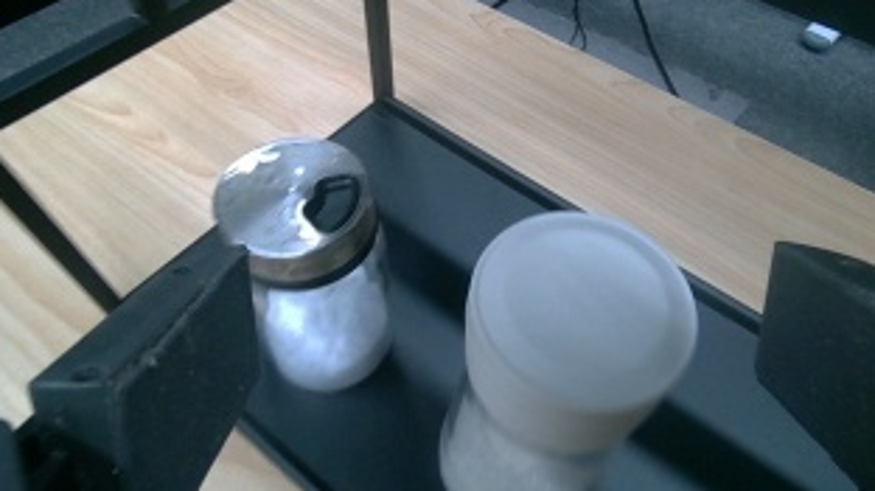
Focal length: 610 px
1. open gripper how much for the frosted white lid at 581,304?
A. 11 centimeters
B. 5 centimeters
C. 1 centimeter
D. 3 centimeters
B.
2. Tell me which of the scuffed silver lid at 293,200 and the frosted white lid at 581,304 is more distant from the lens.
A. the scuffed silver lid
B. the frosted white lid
A.
